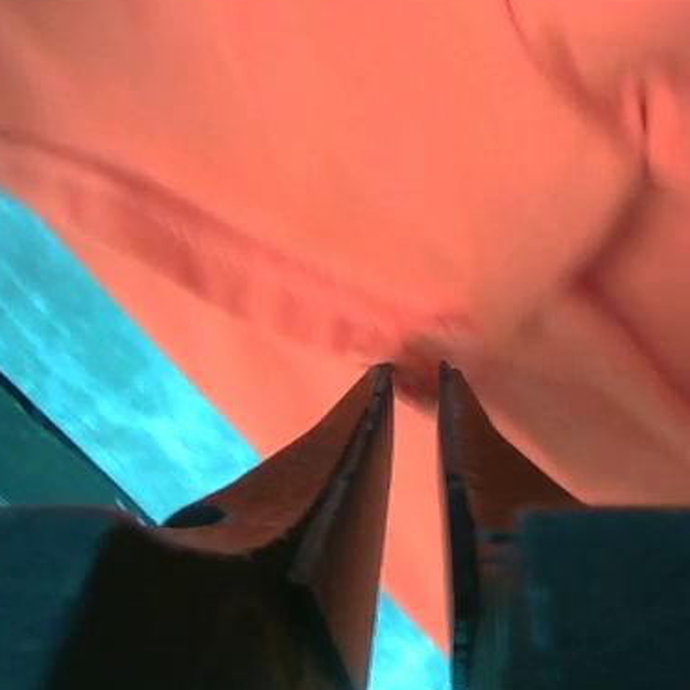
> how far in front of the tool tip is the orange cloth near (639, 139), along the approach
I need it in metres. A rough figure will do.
0.01 m
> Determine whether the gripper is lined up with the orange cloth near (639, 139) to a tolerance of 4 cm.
Nope
